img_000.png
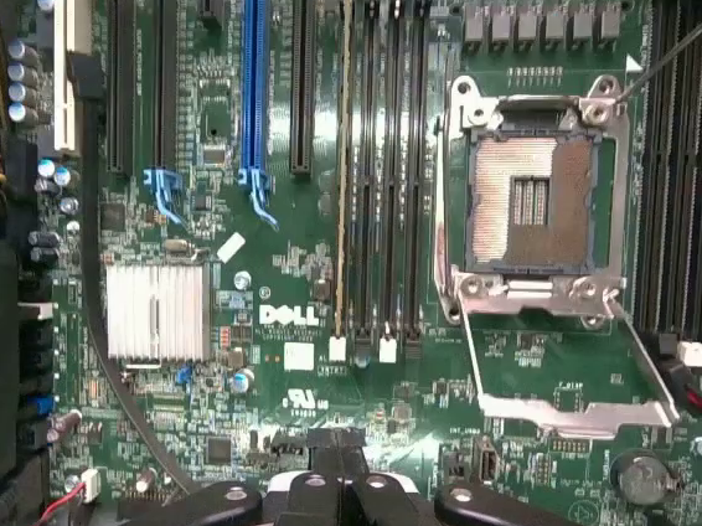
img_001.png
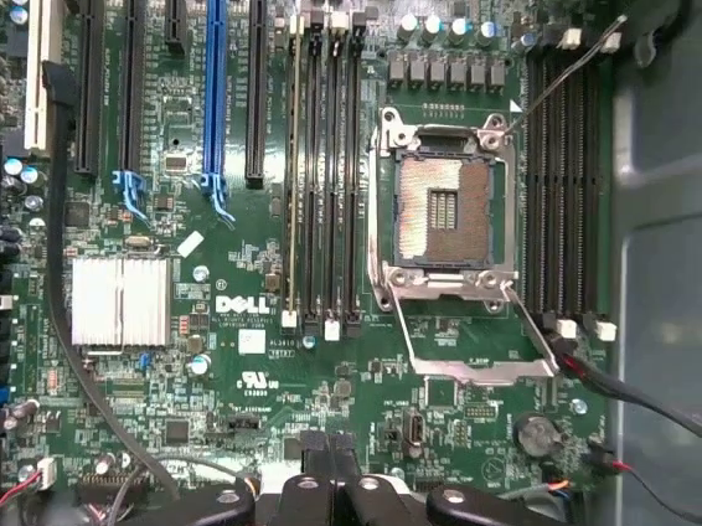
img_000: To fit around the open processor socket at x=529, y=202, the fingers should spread 4.6 cm.
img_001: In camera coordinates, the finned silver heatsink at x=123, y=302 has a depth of 23.1 cm.
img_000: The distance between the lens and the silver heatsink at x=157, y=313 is 21.5 cm.
